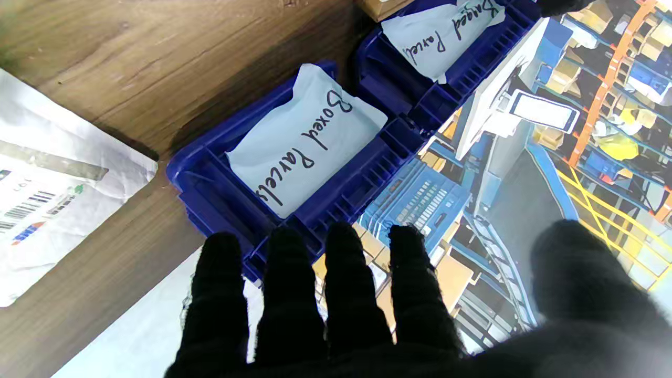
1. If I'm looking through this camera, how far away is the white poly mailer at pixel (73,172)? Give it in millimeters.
Roughly 153mm.
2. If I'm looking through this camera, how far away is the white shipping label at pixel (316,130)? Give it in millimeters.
Roughly 264mm.
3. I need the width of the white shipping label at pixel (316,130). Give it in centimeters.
Roughly 8.1cm.
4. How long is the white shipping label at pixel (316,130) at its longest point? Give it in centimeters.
Roughly 12.6cm.
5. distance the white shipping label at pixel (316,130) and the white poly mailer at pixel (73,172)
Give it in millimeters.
Roughly 171mm.
